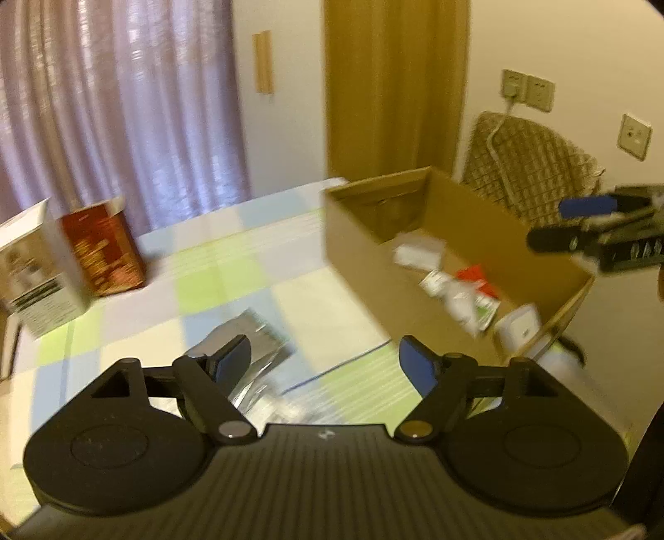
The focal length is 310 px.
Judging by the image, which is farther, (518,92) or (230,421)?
(518,92)

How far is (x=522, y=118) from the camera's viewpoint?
2.116 ft

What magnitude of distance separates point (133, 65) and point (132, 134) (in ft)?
1.010

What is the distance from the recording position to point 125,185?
115.0 centimetres

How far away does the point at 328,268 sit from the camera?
1.638ft

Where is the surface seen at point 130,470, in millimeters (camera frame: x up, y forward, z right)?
(-40, 42, -39)

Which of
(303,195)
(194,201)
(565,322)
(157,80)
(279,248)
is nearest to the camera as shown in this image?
(565,322)

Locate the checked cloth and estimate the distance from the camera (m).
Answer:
[216,270], 0.496 m

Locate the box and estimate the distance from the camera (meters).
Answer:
(457,249), 0.499 meters

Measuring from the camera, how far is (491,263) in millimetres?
437

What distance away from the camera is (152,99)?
1.009 m

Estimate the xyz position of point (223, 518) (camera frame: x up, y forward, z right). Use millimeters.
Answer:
(-41, 37, -17)

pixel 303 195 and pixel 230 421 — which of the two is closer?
pixel 230 421

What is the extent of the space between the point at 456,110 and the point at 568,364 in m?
0.785

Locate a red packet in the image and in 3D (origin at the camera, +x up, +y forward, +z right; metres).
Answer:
(473, 276), at (-0.012, 0.448, 0.223)

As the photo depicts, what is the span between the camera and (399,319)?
1.125ft

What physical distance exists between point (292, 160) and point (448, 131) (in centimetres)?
49.2

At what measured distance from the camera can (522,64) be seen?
571mm

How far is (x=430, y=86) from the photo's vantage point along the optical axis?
0.719 meters

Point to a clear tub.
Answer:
[417,254]

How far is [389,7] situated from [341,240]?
58.9 cm
